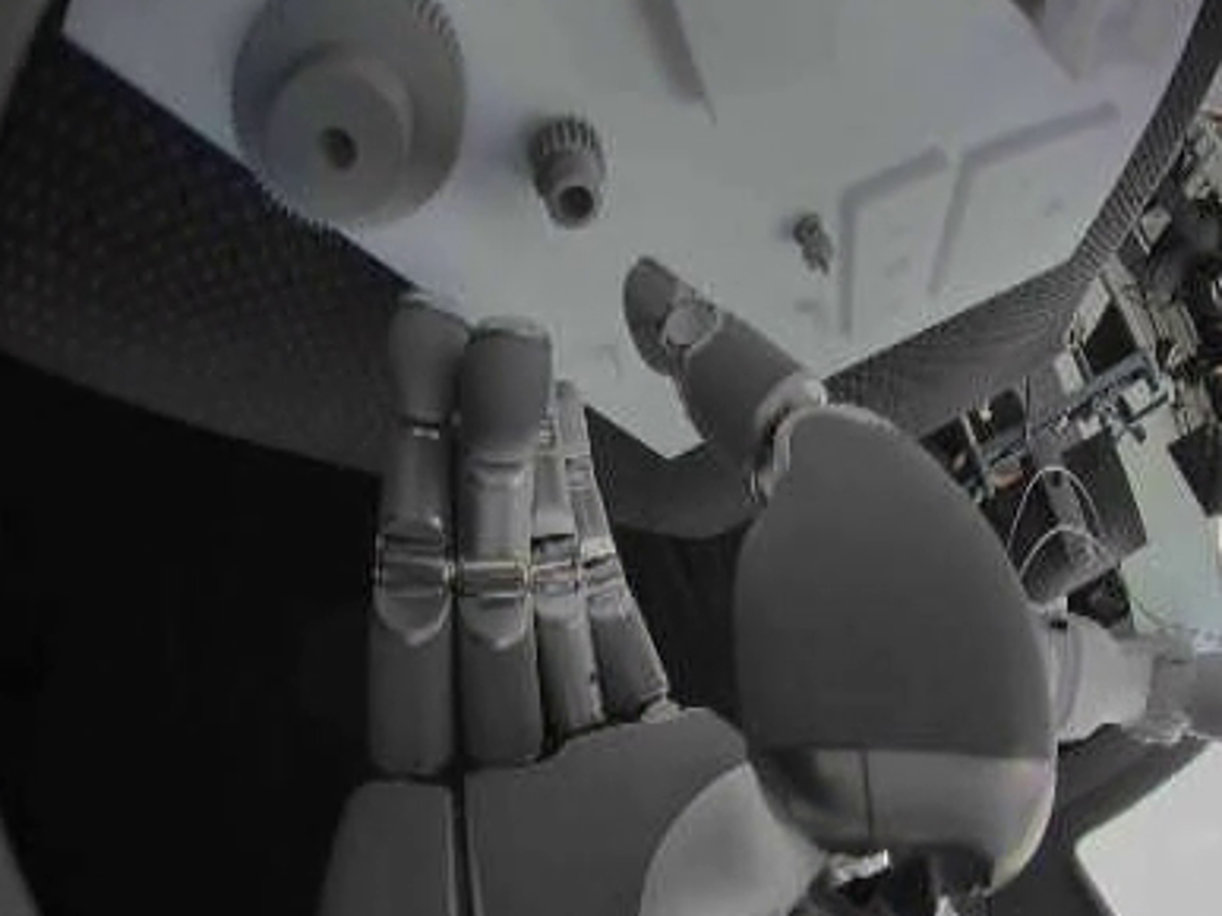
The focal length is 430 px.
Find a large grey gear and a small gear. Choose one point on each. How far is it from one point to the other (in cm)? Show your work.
Large grey gear: at (352, 74), depth ≈ 5.7 cm
Small gear: at (566, 156), depth ≈ 10.1 cm
Gap in the image plane ≈ 3.7 cm
Depth gap = 10.1 - 5.7 = 4.4 cm
Straight-line distance = √(gap in the image plane² + depth gap²) = √(3.7² + 4.4²) = 5.7 cm
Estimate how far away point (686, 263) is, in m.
0.17
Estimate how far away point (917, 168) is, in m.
0.15
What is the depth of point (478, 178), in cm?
11.1
